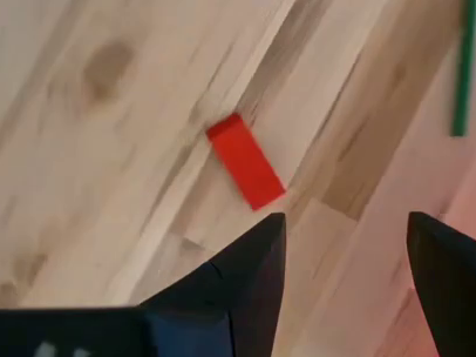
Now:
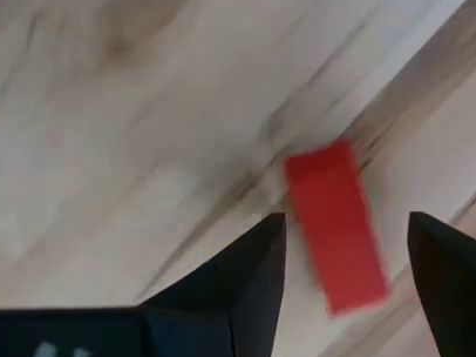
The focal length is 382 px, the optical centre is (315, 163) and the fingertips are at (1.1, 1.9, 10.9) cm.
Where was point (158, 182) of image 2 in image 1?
[136, 163]
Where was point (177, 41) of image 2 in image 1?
[131, 81]
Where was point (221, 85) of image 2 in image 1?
[160, 99]
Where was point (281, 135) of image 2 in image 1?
[200, 119]
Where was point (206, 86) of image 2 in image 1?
[152, 102]
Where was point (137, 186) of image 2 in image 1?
[125, 168]
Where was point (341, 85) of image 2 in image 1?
[227, 83]
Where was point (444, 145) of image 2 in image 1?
[295, 101]
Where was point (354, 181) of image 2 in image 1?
[247, 132]
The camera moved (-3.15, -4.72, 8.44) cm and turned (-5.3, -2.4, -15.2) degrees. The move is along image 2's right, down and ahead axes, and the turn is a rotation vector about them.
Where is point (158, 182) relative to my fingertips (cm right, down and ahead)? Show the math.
Match in image 1: (136, 163)
Lens distortion: small
Corrected for the turn = (136, 163) rotated by (5.3, 2.4, 15.2) degrees = (164, 84)
Parallax in y = 84 - 182 = -98 px
Pixels from centre = 84 - 163 = -79 px
Depth = (focal length * move down - pixels from centre * move ahead) / parallax = (382 * (-4.72) - (-79) * 8.44) / (-98) = (-1803.04 - (-666.76)) / (-98) = -1136.28 / (-98) = 11.6 cm
Right of the camera = (x - centre x) * depth / focal length = (158 - 315) * 11.6 / 382 = -4.8 cm
Down from the camera = (y - centre y) * depth / focal length = (182 - 163) * 11.6 / 382 = 0.6 cm
Offset = (right, down, depth) - fingertips = (-4.8, 0.6, 11.6) - (1.1, 1.9, 10.9) = (-5.9, -1.3, 0.7) cm
Between the fingers? no
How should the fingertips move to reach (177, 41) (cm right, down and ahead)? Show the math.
Match in image 1: (131, 81)
Lens distortion: small
Corrected for the turn = (131, 81) rotated by (5.3, 2.4, 15.2) degrees = (178, 1)
Parallax in y = 1 - 41 = -40 px
Pixels from centre = 1 - 163 = -162 px
Depth = (focal length * move down - pixels from centre * move ahead) / parallax = (382 * (-4.72) - (-162) * 8.44) / (-40) = (-1803.04 - (-1367.28)) / (-40) = -435.76 / (-40) = 10.9 cm
Right of the camera = (x - centre x) * depth / focal length = (177 - 315) * 10.9 / 382 = -3.9 cm
Down from the camera = (y - centre y) * depth / focal length = (41 - 163) * 10.9 / 382 = -3.5 cm
Offset = (right, down, depth) - fingertips = (-3.9, -3.5, 10.9) - (1.1, 1.9, 10.9) = (-5.0, -5.4, 0.0) cm
Between the fingers? no
